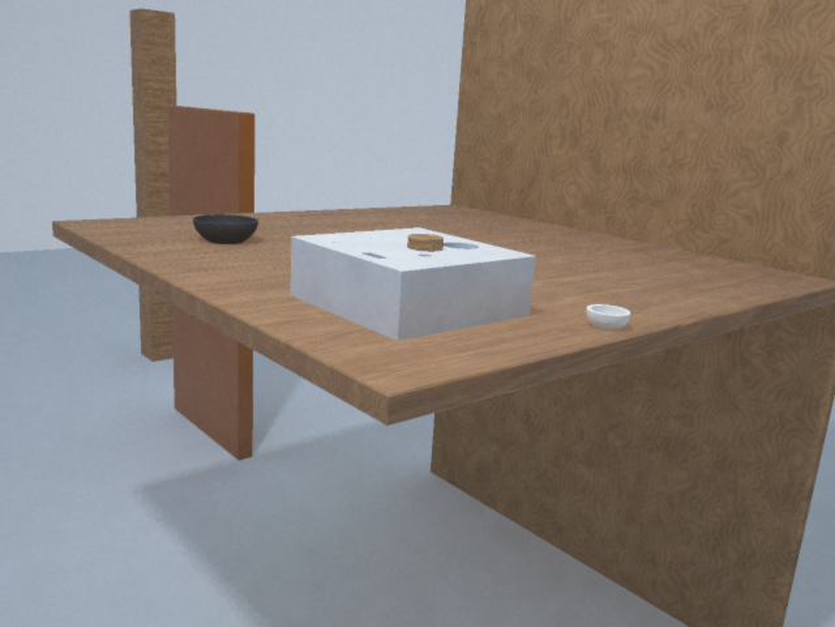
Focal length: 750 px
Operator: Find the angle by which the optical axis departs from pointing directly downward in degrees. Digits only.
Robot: 75
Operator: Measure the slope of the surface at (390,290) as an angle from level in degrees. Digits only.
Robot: 90
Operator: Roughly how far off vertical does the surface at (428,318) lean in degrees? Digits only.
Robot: 0
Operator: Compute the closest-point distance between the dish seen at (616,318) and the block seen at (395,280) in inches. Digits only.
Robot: 2.7
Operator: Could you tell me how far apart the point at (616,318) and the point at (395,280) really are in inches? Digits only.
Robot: 10.9
